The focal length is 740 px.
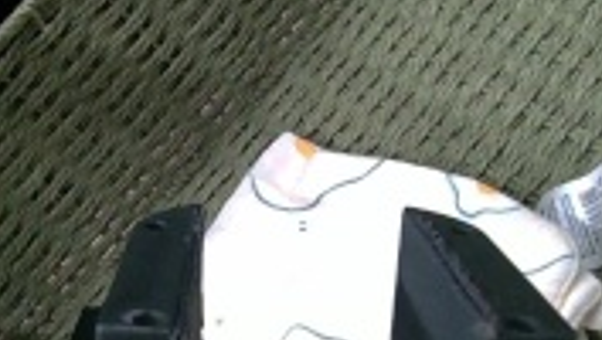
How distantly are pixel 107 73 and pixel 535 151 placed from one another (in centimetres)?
17.4

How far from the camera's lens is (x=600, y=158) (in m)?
0.262

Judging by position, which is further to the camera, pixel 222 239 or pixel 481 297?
pixel 222 239

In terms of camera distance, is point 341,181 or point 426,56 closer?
point 341,181

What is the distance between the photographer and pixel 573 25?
0.973 ft

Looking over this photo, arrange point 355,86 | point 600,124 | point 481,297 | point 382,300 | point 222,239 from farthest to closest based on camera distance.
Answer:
point 355,86 → point 222,239 → point 600,124 → point 382,300 → point 481,297

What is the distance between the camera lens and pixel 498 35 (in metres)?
0.312

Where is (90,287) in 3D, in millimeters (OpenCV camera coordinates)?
(-103, 57, 349)

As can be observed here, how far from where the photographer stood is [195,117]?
34.9 centimetres

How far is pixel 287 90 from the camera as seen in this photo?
357 mm

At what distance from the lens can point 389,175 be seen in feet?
0.858

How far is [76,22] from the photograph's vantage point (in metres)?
0.295

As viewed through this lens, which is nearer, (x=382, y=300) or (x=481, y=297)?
(x=481, y=297)

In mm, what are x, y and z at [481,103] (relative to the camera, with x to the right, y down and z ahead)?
(70, -26, 300)

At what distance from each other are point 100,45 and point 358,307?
153 millimetres

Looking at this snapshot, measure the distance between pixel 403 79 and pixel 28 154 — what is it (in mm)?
164

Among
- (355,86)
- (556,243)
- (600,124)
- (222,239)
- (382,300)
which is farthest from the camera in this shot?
(355,86)

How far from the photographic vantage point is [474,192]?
24.6 centimetres

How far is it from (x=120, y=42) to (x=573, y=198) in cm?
18.6

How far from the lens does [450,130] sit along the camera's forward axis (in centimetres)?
29.8

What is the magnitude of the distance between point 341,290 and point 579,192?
3.27 inches

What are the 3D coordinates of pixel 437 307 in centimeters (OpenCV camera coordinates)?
(1.6, 1.7, 9.1)
